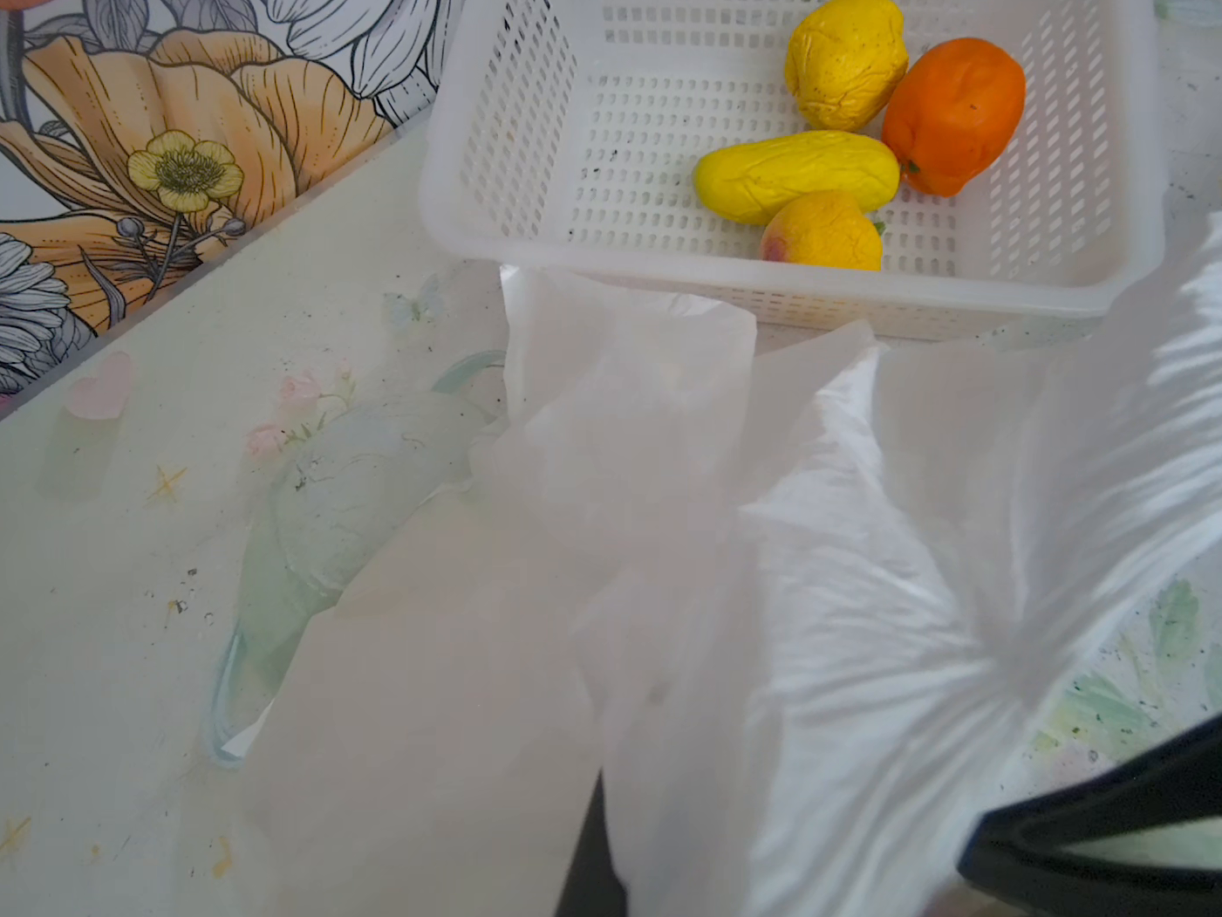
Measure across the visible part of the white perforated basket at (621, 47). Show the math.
True size ≈ 35.6 cm
Edges: (429, 141), (1159, 141)
Apparent size = 1159 - 429 = 730 px
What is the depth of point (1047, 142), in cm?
32.8
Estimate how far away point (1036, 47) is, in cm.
35.0
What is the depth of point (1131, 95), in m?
0.28
